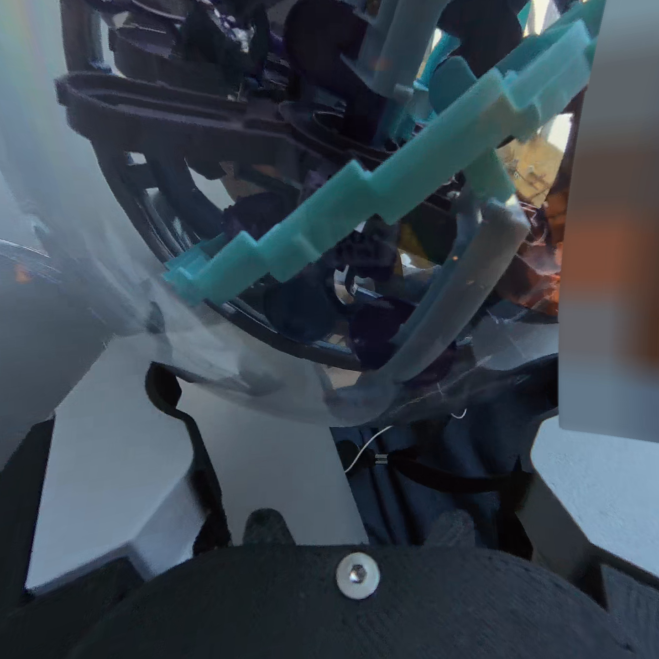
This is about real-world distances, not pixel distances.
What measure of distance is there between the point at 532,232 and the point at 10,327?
0.583 ft

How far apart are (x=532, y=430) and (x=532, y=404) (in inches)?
11.00

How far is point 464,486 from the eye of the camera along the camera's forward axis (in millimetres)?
270

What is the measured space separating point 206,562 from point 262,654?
0.047 ft

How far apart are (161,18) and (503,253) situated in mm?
65

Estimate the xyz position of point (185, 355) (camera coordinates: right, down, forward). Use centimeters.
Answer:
(-3.0, 0.6, 8.5)

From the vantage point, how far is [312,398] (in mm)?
83

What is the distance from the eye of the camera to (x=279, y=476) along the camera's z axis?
0.804ft

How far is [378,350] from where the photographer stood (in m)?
0.071

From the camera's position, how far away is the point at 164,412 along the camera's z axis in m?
0.086

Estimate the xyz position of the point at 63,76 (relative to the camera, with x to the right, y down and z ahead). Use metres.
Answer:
(-0.039, -0.038, 0.059)

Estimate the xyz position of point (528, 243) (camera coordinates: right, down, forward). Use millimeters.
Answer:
(35, -15, 61)

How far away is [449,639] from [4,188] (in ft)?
0.796

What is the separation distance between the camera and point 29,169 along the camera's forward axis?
0.068 m

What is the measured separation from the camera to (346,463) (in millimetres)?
340

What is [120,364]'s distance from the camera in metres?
0.101

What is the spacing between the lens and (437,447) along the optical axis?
312mm

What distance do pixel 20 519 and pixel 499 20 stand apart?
0.111 m
